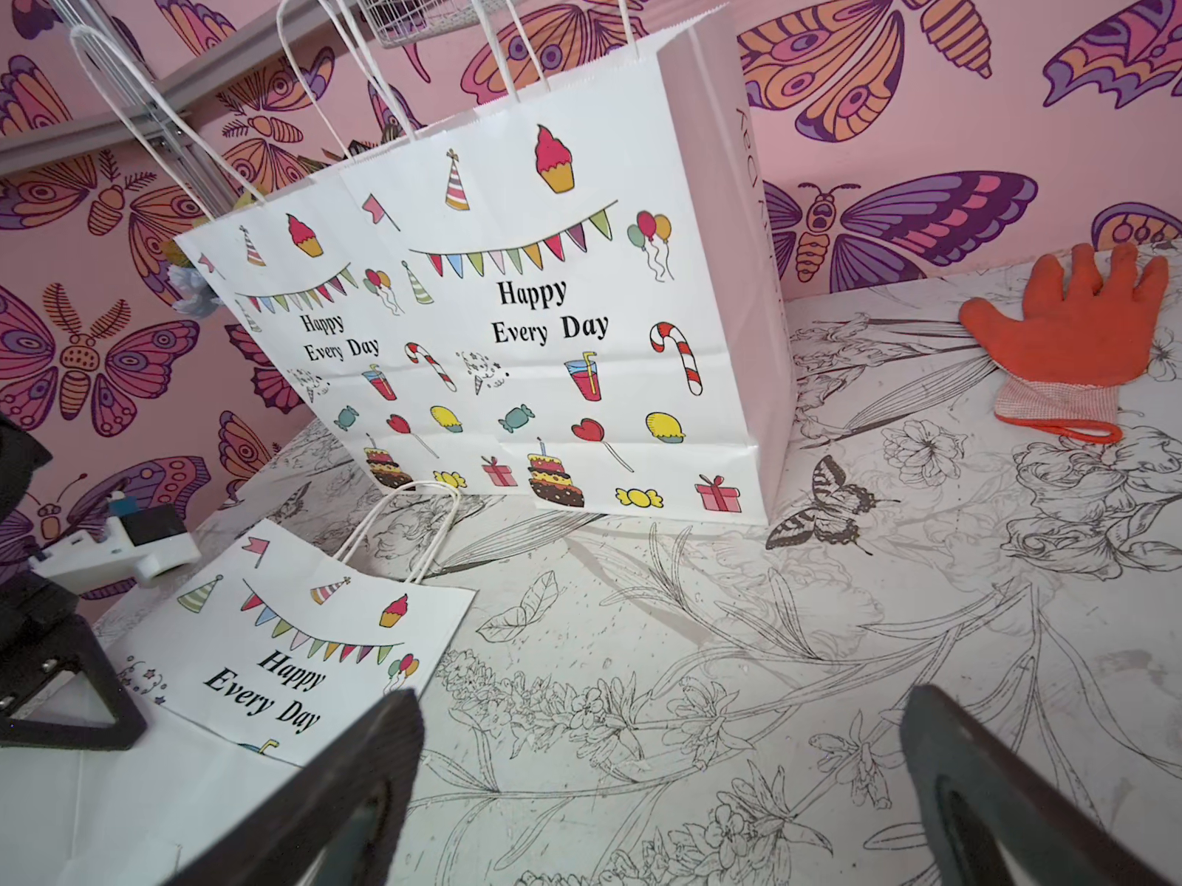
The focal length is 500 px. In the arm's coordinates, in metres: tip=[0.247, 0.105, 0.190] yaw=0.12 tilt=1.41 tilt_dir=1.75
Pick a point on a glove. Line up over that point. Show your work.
Glove: at (1073, 352)
Spot straight below the gripper: below the picture
Gap right in the picture: about 0.266 m
Gap up in the picture: about 0.289 m
Picture right, in the arm's axes = (cos(yaw), sin(yaw)) = (cos(0.12), sin(0.12)) = (0.993, 0.120)
Picture up, in the arm's axes = (-sin(yaw), cos(yaw)) = (-0.120, 0.993)
Move = gap right * picture right + gap up * picture up = 0.266 * (0.993, 0.120) + 0.289 * (-0.120, 0.993) = (0.229, 0.319) m
New position = tip + move = (0.247, 0.105) + (0.229, 0.319) = (0.476, 0.424) m
Distance to move = sqrt(0.229^2 + 0.319^2) = 0.393 m
Lined up to begin with (within 0.02 m)? 0.393 >= 0.02, so no
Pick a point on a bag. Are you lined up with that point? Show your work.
Bag: at (506, 293)
Spot straight below the gripper: below the picture
Gap right in the picture: about -0.092 m
Gap up in the picture: about 0.238 m
Picture right, in the arm's axes = (cos(yaw), sin(yaw)) = (cos(0.12), sin(0.12)) = (0.993, 0.120)
Picture up, in the arm's axes = (-sin(yaw), cos(yaw)) = (-0.120, 0.993)
Move = gap right * picture right + gap up * picture up = -0.092 * (0.993, 0.120) + 0.238 * (-0.120, 0.993) = (-0.120, 0.225) m
New position = tip + move = (0.247, 0.105) + (-0.120, 0.225) = (0.127, 0.330) m
Distance to move = sqrt((-0.120)^2 + 0.225^2) = 0.255 m
Lined up (within 0.02 m)? 0.255 >= 0.02, so no
